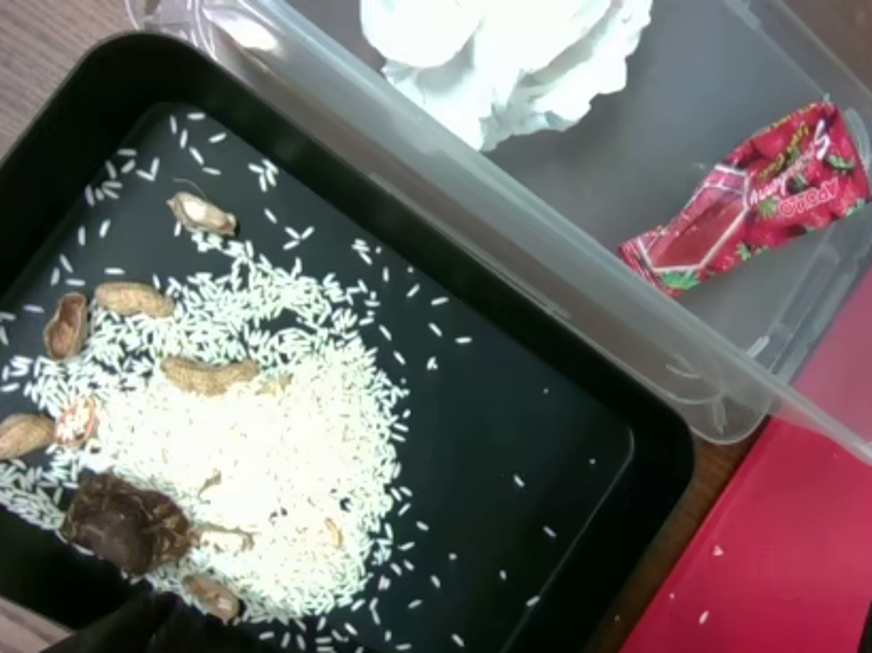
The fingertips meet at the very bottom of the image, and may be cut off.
Robot self-check: advance 50 centimeters in gripper direction; still short of the tray near <532, 417>?
A) Yes B) No
Answer:
B) No
fingers to the red wrapper near <787, 183> how far
A) 28.4 centimeters B) 46.4 centimeters
Answer:
A) 28.4 centimeters
